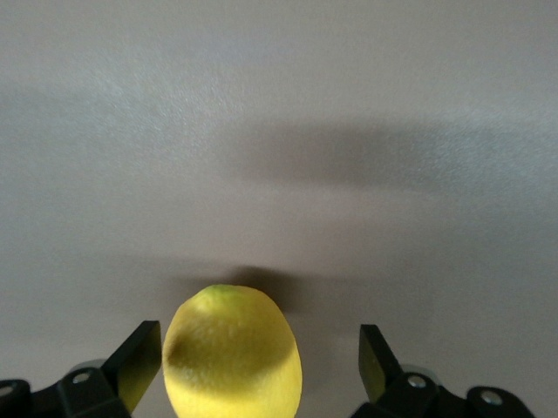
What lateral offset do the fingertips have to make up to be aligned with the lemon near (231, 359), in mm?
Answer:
10 millimetres left, approximately.
